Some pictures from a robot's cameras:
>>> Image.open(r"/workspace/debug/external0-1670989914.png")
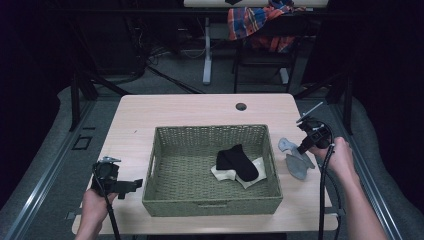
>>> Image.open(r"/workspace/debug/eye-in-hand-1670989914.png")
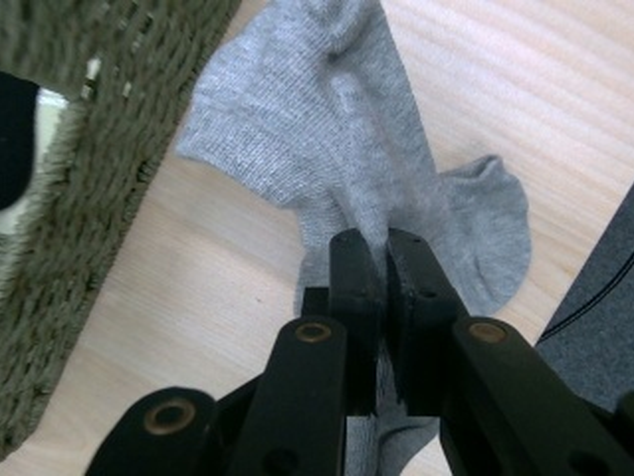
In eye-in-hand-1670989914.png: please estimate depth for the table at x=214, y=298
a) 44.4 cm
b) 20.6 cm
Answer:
b)
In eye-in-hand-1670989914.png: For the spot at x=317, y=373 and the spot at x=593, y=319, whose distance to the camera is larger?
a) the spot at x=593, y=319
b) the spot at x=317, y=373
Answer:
a)
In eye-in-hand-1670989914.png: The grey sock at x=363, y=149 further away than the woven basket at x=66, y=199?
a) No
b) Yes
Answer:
a)
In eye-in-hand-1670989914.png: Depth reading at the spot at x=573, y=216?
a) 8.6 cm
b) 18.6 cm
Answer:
b)
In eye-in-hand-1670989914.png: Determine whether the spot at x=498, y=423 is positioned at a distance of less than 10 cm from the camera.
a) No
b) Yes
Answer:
b)
